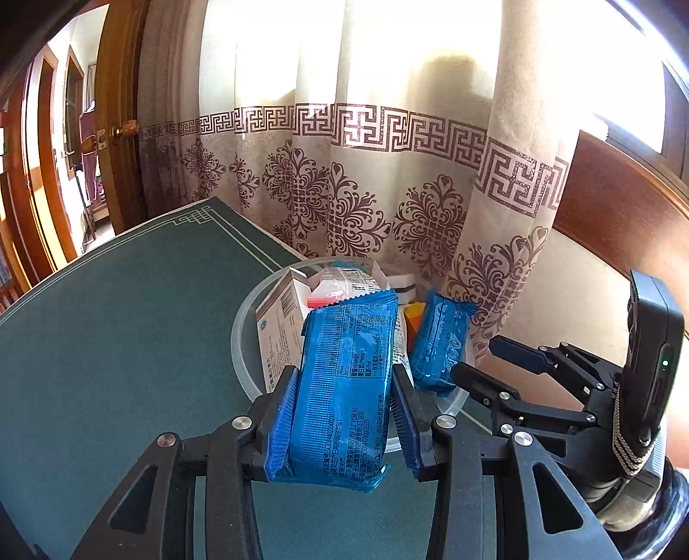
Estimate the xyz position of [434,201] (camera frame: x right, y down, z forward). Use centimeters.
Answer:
(10.8, -12.5, 29.9)

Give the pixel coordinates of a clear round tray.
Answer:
(241,345)

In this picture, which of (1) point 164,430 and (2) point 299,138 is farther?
(2) point 299,138

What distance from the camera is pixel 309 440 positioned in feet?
0.307

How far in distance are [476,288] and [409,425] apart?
0.205m

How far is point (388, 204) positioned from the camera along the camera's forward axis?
0.933 ft

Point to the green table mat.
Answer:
[108,366]

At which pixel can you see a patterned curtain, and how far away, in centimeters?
[388,172], 25.7 centimeters

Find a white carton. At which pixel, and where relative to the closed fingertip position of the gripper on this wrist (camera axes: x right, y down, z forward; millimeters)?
(280, 328), offset (-53, -14, 79)

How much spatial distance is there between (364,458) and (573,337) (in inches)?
12.09

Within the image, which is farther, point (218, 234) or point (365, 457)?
point (218, 234)

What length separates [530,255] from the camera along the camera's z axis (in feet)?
0.691

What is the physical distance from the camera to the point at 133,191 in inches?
24.31

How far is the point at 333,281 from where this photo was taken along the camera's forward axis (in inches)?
8.38

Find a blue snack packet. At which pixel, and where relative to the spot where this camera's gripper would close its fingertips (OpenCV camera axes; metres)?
(340, 388), offset (-0.002, 0.001, -0.024)

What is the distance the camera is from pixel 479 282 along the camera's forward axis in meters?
0.239

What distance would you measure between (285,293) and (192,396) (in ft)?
0.419

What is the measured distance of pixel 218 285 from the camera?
30.7cm

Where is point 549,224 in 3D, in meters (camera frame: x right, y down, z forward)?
(0.191, -0.073, 0.187)

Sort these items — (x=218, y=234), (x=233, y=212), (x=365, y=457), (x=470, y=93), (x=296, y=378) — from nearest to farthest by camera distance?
(x=365, y=457), (x=296, y=378), (x=470, y=93), (x=218, y=234), (x=233, y=212)

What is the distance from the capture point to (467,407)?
223 mm

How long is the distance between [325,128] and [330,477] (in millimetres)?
377
